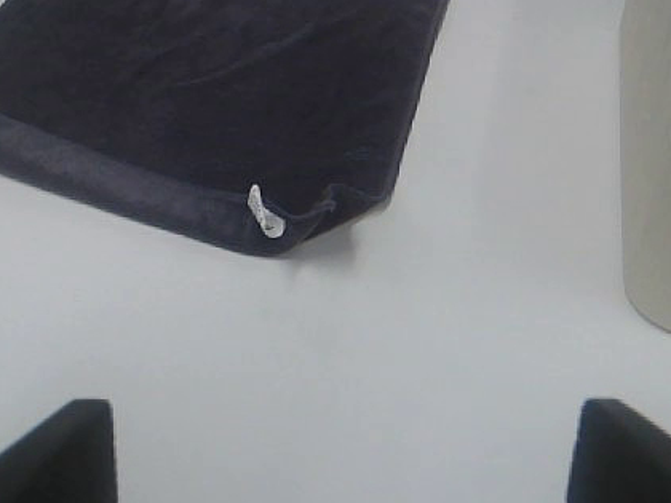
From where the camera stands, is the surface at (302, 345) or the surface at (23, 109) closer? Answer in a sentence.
The surface at (302, 345) is nearer.
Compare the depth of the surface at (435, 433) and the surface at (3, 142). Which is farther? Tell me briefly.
The surface at (3, 142), by depth.
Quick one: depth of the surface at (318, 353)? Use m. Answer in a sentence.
The camera is 0.429 m from the surface at (318, 353).
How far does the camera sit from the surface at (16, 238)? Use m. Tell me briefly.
About 0.474 m.
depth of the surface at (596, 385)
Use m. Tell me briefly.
Around 0.423 m.
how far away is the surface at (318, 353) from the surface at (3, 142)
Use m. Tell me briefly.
Straight line: 0.247 m.
